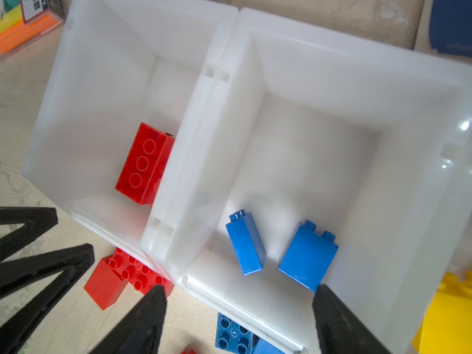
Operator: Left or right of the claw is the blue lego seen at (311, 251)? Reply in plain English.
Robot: In this image, the blue lego seen at (311, 251) sits on the gripper's right.
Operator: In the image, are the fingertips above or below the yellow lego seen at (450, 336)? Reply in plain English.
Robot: In the image, the fingertips are above the yellow lego seen at (450, 336).
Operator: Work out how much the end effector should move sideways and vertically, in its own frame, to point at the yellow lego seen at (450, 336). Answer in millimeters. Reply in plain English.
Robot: The in-plane displacement from the gripper axis to the yellow lego seen at (450, 336) amounts to 128 millimeters to the right and 47 millimeters down.
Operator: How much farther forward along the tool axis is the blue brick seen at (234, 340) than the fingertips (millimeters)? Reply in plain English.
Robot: Along the tool axis, the blue brick seen at (234, 340) sits beyond the tool tip by 36 millimeters.
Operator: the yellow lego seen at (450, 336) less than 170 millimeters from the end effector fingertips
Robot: yes
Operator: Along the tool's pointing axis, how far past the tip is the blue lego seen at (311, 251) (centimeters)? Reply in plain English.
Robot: To be level with the blue lego seen at (311, 251), the gripper must still advance 5.8 centimeters.
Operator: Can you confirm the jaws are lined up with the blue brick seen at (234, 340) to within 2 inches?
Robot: no
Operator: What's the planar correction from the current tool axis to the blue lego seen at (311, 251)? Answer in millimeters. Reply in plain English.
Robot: The in-plane displacement from the gripper axis to the blue lego seen at (311, 251) amounts to 57 millimeters to the right and 30 millimeters down.
